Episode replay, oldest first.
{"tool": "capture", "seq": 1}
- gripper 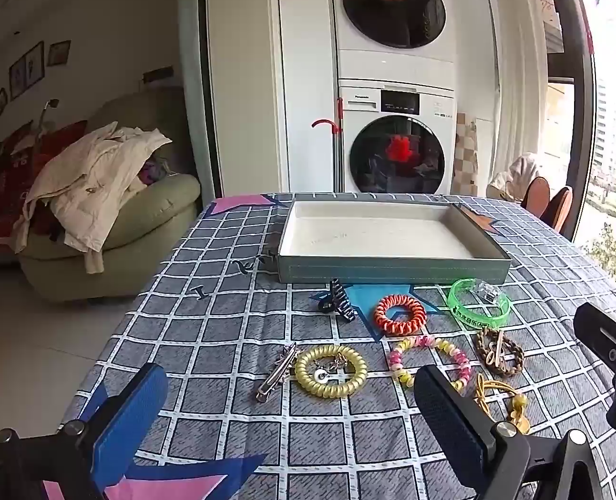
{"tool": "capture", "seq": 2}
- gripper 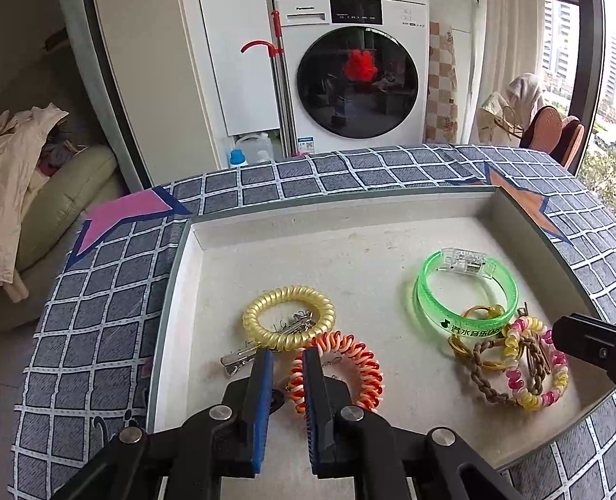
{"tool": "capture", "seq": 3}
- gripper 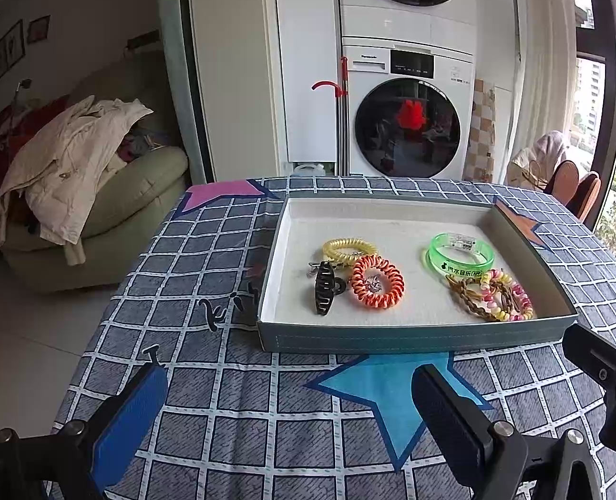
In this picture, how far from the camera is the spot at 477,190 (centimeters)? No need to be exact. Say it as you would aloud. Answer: Forty-seven centimetres
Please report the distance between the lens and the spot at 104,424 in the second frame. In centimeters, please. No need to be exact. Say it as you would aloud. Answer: Fourteen centimetres
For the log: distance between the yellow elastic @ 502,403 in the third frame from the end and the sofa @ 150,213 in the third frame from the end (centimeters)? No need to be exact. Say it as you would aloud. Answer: One hundred five centimetres
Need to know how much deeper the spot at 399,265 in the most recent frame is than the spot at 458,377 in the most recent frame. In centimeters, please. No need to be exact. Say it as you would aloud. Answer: Eleven centimetres
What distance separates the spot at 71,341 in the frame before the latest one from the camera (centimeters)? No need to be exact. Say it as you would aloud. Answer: Nineteen centimetres
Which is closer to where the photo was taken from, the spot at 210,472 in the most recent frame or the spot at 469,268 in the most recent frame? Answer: The spot at 210,472 in the most recent frame
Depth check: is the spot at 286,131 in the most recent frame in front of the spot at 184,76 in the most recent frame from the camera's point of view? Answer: No
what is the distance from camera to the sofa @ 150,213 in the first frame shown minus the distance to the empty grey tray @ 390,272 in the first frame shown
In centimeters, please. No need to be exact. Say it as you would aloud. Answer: Sixty centimetres
